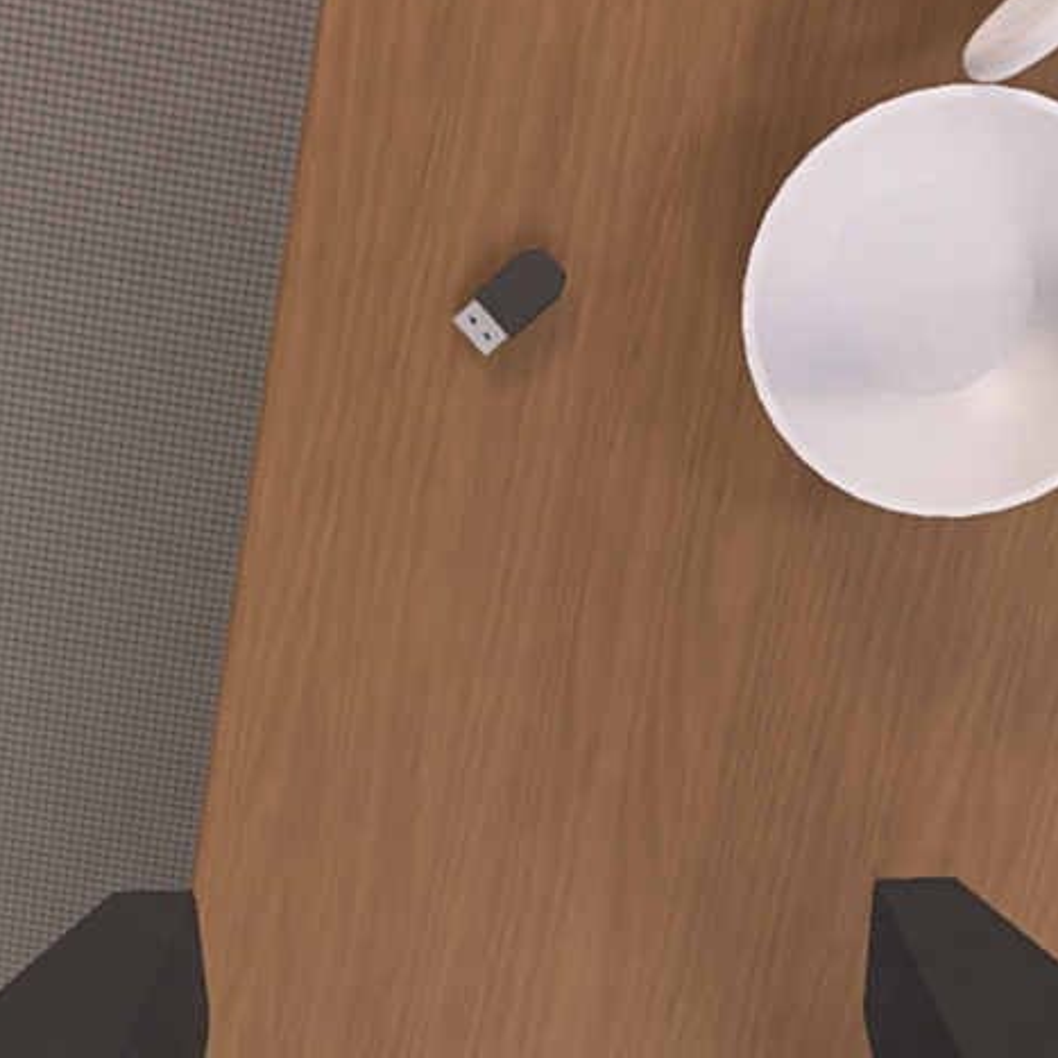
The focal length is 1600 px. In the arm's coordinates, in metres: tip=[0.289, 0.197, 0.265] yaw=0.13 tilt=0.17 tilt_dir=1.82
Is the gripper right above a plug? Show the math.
Plug: at (513, 300)
Where the gripper would land: (550, 373)
Gap right in the picture ~ -0.010 m
Gap up in the picture ~ 0.023 m
Picture right, in the arm's axes = (cos(yaw), sin(yaw)) = (cos(0.13), sin(0.13)) = (0.992, 0.130)
Picture up, in the arm's axes = (-sin(yaw), cos(yaw)) = (-0.130, 0.992)
Move = gap right * picture right + gap up * picture up = -0.010 * (0.992, 0.130) + 0.023 * (-0.130, 0.992) = (-0.013, 0.022) m
Target = tip + move = (0.289, 0.197) + (-0.013, 0.022) = (0.276, 0.219) m
Distance to move = sqrt((-0.013)**2 + 0.022**2) = 0.026 m
Lined up (within 0.02 m)? 0.026 >= 0.02, so no
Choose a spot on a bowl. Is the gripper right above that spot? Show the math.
Bowl: at (959, 300)
Where the gripper would land: (550, 373)
Gap right in the picture ~ 0.119 m
Gap up in the picture ~ 0.020 m
Picture right, in the arm's axes = (cos(yaw), sin(yaw)) = (cos(0.13), sin(0.13)) = (0.992, 0.130)
Picture up, in the arm's axes = (-sin(yaw), cos(yaw)) = (-0.130, 0.992)
Move = gap right * picture right + gap up * picture up = 0.119 * (0.992, 0.130) + 0.020 * (-0.130, 0.992) = (0.115, 0.035) m
Target = tip + move = (0.289, 0.197) + (0.115, 0.035) = (0.404, 0.232) m
Distance to move = sqrt(0.115**2 + 0.035**2) = 0.120 m
Lined up (within 0.02 m)? 0.120 >= 0.02, so no
